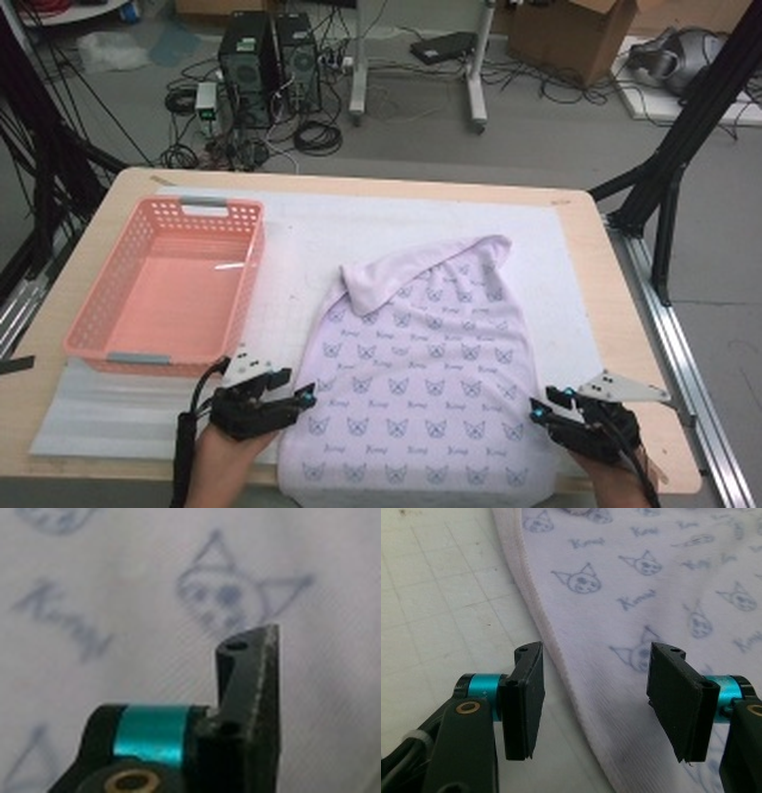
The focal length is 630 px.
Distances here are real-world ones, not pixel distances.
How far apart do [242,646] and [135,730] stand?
0.070 ft

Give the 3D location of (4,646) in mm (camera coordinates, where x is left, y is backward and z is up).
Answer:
(39, -146, 1)

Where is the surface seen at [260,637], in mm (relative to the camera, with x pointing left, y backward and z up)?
(-11, -94, 2)

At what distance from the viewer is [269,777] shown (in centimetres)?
8.3

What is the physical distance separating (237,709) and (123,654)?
6.6cm

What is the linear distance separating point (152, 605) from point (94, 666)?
18 millimetres

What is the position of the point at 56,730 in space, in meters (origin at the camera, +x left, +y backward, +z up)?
(0.026, -0.132, -0.016)

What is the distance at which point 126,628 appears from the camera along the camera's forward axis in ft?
0.465

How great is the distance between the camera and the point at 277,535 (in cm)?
14.6

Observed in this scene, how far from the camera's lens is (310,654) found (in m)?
0.128

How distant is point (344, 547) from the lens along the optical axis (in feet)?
0.459

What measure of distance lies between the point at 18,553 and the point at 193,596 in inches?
1.81

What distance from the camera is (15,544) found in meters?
0.162

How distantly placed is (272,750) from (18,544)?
0.099 metres

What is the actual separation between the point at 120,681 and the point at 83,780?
0.057 meters

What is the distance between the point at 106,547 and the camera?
0.155 meters

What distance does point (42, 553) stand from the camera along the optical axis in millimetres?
158

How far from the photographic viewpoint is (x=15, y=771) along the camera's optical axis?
0.130 meters
